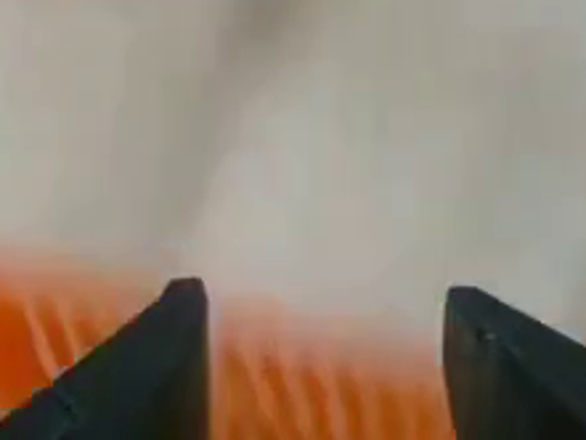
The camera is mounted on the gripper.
Who's farther from the camera here, the surface at [502, 322] or the surface at [383, 406]?
surface at [383, 406]
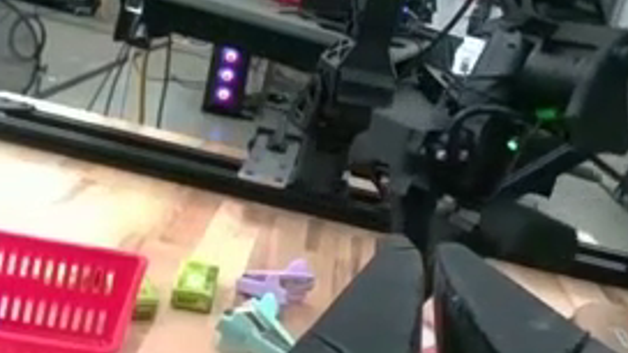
Who's farther from the camera here, the surface at [324, 118] or the surface at [363, 294]?
surface at [324, 118]
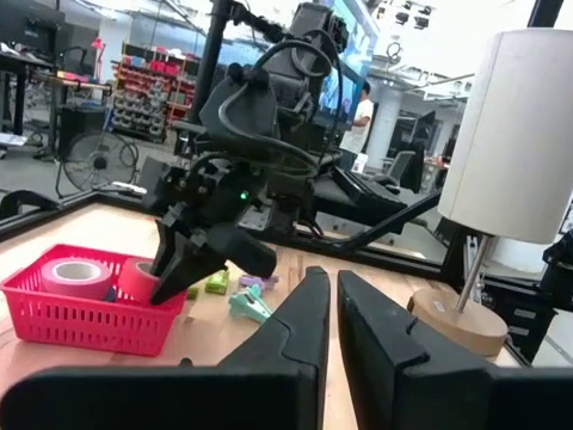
Who's farther from the camera here, the surface at [546, 165] or the surface at [367, 345]?
surface at [546, 165]
